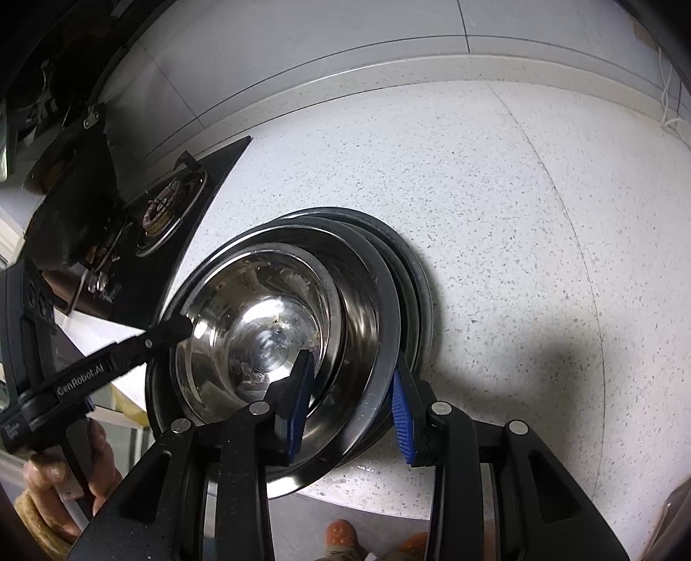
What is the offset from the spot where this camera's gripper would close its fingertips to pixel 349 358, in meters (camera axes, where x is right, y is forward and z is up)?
(0.000, 0.007, 0.001)

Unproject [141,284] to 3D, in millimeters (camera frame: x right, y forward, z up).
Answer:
(-350, 355, 10)

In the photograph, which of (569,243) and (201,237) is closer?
(569,243)

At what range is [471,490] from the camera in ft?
0.142

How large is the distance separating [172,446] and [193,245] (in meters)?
0.347

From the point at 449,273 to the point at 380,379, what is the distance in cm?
11.6

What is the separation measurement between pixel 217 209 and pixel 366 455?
1.219 ft

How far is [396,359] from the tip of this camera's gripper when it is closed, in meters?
0.026

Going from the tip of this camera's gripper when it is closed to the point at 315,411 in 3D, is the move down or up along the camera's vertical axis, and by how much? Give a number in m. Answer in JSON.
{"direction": "down", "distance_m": 0.024}

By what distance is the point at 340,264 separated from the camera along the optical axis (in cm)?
16.1

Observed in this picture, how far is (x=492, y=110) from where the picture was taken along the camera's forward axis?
261mm

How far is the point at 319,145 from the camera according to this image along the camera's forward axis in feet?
1.094

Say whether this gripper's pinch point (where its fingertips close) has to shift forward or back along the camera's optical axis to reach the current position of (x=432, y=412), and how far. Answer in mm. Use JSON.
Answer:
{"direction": "back", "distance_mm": 54}

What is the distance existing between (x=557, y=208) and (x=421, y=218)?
13.7 cm

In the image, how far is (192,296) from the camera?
177mm

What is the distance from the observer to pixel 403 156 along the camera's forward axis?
26.7cm

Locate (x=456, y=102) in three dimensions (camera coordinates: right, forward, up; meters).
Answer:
(0.160, 0.289, 0.273)

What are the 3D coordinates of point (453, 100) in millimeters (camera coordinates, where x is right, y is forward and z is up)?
(157, 294, 279)

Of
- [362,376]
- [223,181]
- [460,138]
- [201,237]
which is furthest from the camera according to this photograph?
[223,181]

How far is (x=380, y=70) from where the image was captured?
33.4cm

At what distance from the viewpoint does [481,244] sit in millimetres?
194

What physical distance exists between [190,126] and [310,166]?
0.441 m

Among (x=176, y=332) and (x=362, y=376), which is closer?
(x=362, y=376)

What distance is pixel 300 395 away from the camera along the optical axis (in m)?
0.088

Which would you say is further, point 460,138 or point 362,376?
point 460,138

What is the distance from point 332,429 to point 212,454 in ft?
0.223

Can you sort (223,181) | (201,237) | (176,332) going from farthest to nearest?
1. (223,181)
2. (201,237)
3. (176,332)
